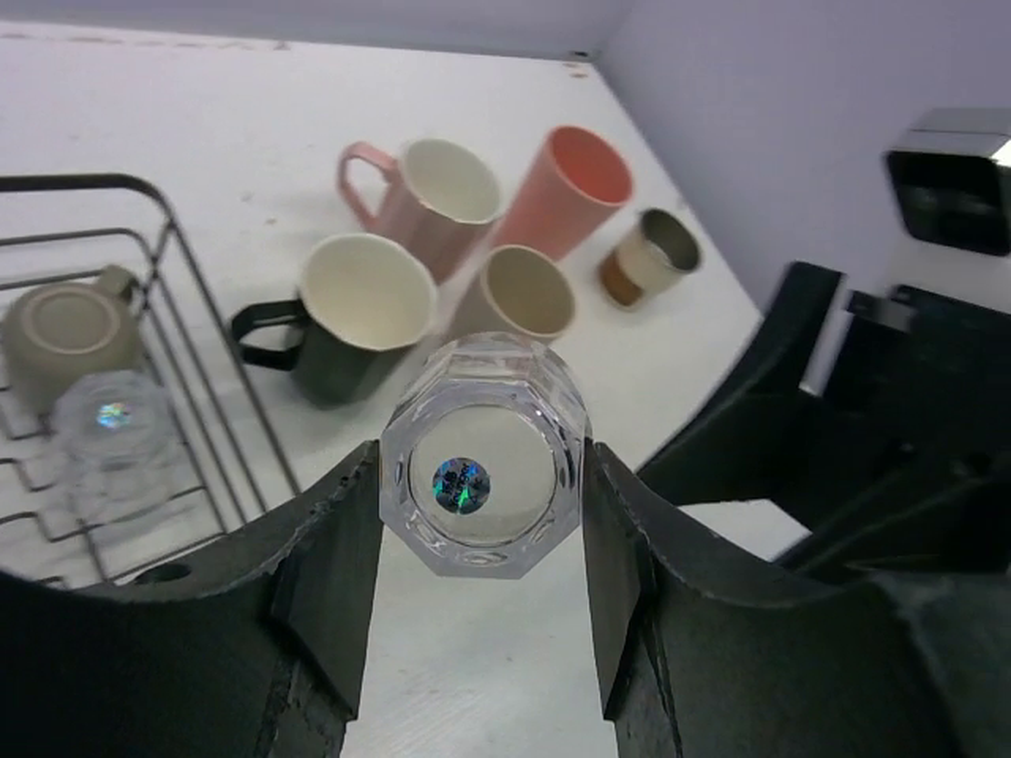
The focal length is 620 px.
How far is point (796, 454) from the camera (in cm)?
25.0
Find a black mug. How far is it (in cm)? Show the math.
Pixel: (364, 308)
Opposite edges: (286, 370), (405, 251)
Span in the image = √((405 − 286)² + (370 − 251)²) = 168 px
Real span ≈ 10.9 cm
Depth = focal length × real span / span in the image = 620 × 10.9 / 168 = 40.2 cm
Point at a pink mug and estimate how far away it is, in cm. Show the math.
Pixel: (430, 177)
Opposite edges: (354, 144), (480, 236)
Span in the image = √((480 − 354)² + (236 − 144)²) = 156 px
Real span ≈ 10.9 cm
Depth = focal length × real span / span in the image = 620 × 10.9 / 156 = 43.3 cm
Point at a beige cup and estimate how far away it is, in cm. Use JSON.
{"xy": [522, 292], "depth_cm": 48.4}
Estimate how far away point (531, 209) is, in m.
0.524
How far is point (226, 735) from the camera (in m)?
0.077
